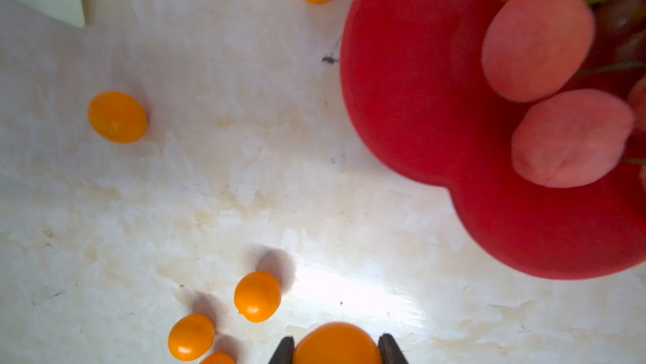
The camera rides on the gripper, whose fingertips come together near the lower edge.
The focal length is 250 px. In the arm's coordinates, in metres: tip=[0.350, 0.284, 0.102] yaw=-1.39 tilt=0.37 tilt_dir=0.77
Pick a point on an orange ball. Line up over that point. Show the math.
Orange ball: pixel (115, 113)
Going straight down, the gripper lands at: (335, 349)
Error right in the image ≈ -0.160 m
Error up in the image ≈ 0.095 m
Image right, in the arm's axes = (cos(yaw), sin(yaw)) = (cos(-1.39), sin(-1.39)) = (0.180, -0.984)
Image up, in the arm's axes = (-sin(yaw), cos(yaw)) = (0.984, 0.180)
Move = error right * image right + error up * image up = -0.160 * (0.180, -0.984) + 0.095 * (0.984, 0.180) = (0.065, 0.175) m
Target = tip + move = (0.350, 0.284) + (0.065, 0.175) = (0.415, 0.459) m
Length of the move = sqrt(0.065^2 + 0.175^2) = 0.187 m
Lined up to begin with (within 0.02 m)? 0.187 >= 0.02, so no
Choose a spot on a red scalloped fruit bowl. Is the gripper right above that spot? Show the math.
Red scalloped fruit bowl: pixel (433, 121)
Going straight down, the gripper lands at: (335, 349)
Error right in the image ≈ 0.040 m
Error up in the image ≈ 0.085 m
Image right, in the arm's axes = (cos(yaw), sin(yaw)) = (cos(-1.39), sin(-1.39)) = (0.180, -0.984)
Image up, in the arm's axes = (-sin(yaw), cos(yaw)) = (0.984, 0.180)
Move = error right * image right + error up * image up = 0.040 * (0.180, -0.984) + 0.085 * (0.984, 0.180) = (0.091, -0.024) m
Target = tip + move = (0.350, 0.284) + (0.091, -0.024) = (0.441, 0.260) m
Length of the move = sqrt(0.091^2 + (-0.024)^2) = 0.094 m
Lined up (within 0.02 m)? 0.094 >= 0.02, so no
